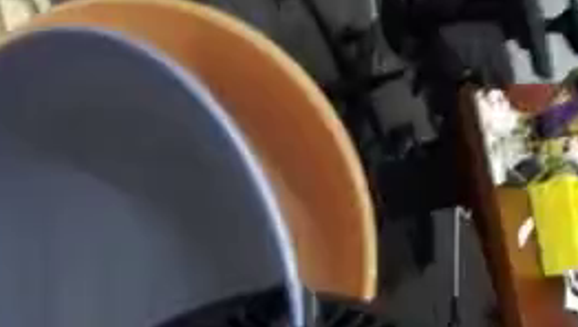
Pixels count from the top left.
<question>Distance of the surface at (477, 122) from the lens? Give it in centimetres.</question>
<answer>130.1 centimetres.</answer>
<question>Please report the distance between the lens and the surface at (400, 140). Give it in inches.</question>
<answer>108.1 inches.</answer>
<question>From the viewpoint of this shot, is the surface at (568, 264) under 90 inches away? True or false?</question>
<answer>True.</answer>
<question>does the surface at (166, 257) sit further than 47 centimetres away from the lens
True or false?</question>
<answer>False.</answer>
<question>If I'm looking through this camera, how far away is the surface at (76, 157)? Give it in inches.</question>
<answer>9.1 inches.</answer>
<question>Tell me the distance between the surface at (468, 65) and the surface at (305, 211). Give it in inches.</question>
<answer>70.1 inches.</answer>
